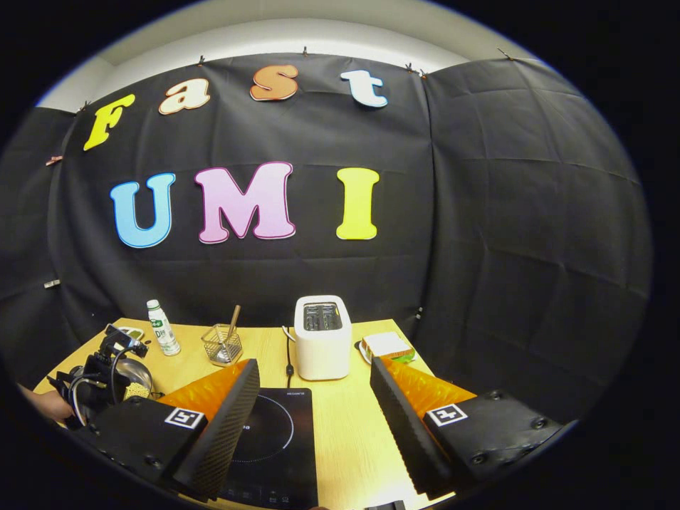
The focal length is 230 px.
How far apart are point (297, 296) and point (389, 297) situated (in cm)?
41.6

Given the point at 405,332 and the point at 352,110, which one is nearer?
the point at 352,110

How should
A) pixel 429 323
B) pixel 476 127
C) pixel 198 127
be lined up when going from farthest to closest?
pixel 429 323, pixel 476 127, pixel 198 127

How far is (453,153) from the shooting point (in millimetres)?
865

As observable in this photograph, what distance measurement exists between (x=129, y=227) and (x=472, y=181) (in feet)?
4.758

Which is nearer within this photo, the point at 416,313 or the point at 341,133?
the point at 341,133

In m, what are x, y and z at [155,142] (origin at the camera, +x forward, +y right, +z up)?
(0.600, -0.733, 0.541)

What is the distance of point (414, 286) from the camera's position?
1043 millimetres

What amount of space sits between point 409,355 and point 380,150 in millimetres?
865

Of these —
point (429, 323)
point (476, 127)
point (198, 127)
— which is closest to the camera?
point (198, 127)

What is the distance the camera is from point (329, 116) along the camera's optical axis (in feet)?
2.605

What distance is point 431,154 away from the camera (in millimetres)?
948

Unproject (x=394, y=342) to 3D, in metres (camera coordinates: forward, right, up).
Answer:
(0.568, 0.151, -0.263)

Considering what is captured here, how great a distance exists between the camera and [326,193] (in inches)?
33.68

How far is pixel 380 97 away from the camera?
32.72 inches

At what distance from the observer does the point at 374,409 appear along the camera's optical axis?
1.219 ft

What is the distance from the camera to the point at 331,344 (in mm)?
455

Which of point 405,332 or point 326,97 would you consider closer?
point 326,97

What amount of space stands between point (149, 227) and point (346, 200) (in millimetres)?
812

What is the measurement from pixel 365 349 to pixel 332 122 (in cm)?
94.4

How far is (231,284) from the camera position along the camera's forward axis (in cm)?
82.5

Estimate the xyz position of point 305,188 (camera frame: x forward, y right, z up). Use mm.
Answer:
(831, -124, 287)

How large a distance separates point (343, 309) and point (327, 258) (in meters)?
0.367
